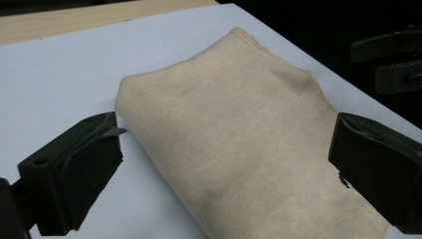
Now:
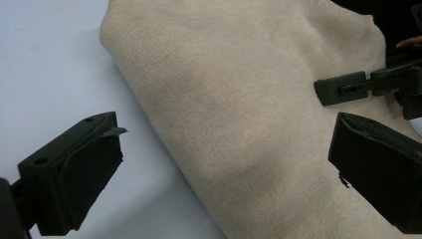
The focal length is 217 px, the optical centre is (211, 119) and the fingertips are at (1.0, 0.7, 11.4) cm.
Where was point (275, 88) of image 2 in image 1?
[239, 130]
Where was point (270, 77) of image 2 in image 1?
[236, 122]
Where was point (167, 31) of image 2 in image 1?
[160, 101]
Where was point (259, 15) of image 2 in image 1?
[230, 71]
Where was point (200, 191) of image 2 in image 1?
[192, 211]
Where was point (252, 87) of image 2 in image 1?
[221, 133]
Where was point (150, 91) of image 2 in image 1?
[152, 143]
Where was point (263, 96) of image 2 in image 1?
[229, 138]
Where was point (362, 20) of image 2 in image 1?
[304, 73]
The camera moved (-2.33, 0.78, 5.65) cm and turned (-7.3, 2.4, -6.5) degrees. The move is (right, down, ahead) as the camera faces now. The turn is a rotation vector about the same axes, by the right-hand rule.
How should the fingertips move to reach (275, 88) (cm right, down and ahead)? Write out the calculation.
Same point in image 1: (239, 130)
Lens distortion: small
Corrected for the turn = (239, 130) rotated by (7.3, -2.4, 6.5) degrees = (230, 105)
Shift in x = 230 − 275 = -45 px
Pixels from centre = 230 − 211 = 19 px
Depth = (focal length × move right − pixels from centre × move ahead) ÷ shift = (217 × (-2.33) − 19 × 5.65) ÷ (-45) = (-505.61 − 107.35) ÷ (-45) = -612.96 ÷ (-45) = 13.6 cm
Right of the camera = (x − centre x) × depth ÷ focal length = (275 − 211) × 13.6 ÷ 217 = 4.0 cm
Down from the camera = (y − centre y) × depth ÷ focal length = (88 − 119) × 13.6 ÷ 217 = -1.9 cm
From the fingertips = (right, down, depth) − fingertips = (4.0, -1.9, 13.6) − (1.0, 0.7, 11.4) = (3.0, -2.6, 2.2) cm
Would closing now pinch that exact spot? no
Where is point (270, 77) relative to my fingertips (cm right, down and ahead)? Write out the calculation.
Same point in image 1: (236, 122)
Lens distortion: small
Corrected for the turn = (236, 122) rotated by (7.3, -2.4, 6.5) degrees = (228, 97)
Shift in x = 228 − 270 = -42 px
Pixels from centre = 228 − 211 = 17 px
Depth = (focal length × move right − pixels from centre × move ahead) ÷ shift = (217 × (-2.33) − 17 × 5.65) ÷ (-42) = (-505.61 − 96.05) ÷ (-42) = -601.66 ÷ (-42) = 14.3 cm
Right of the camera = (x − centre x) × depth ÷ focal length = (270 − 211) × 14.3 ÷ 217 = 3.9 cm
Down from the camera = (y − centre y) × depth ÷ focal length = (77 − 119) × 14.3 ÷ 217 = -2.8 cm
From the fingertips = (right, down, depth) − fingertips = (3.9, -2.8, 14.3) − (1.0, 0.7, 11.4) = (2.9, -3.5, 2.9) cm
Would closing now pinch that exact spot? no
